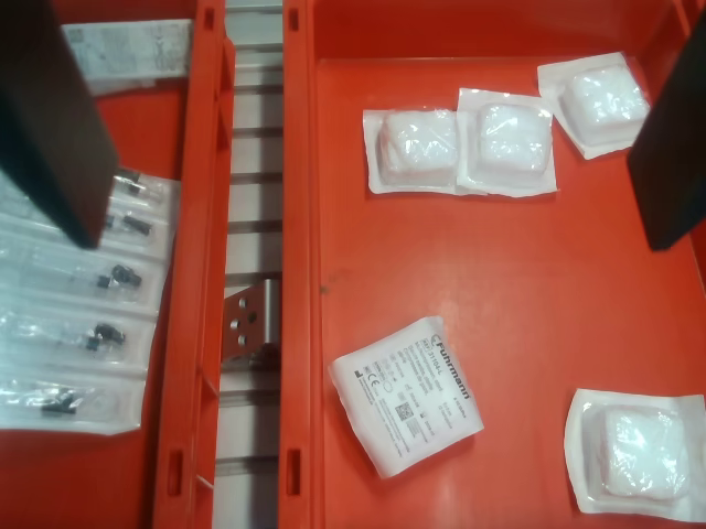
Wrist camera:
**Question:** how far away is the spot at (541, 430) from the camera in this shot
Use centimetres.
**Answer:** 40.7

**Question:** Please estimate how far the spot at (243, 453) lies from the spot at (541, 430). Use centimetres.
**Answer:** 17.8

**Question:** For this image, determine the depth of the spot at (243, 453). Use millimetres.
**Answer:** 398

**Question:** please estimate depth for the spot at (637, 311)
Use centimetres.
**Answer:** 44.2

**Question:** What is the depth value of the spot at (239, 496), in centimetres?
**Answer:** 38.7

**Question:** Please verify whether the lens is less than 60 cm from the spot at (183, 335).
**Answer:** yes

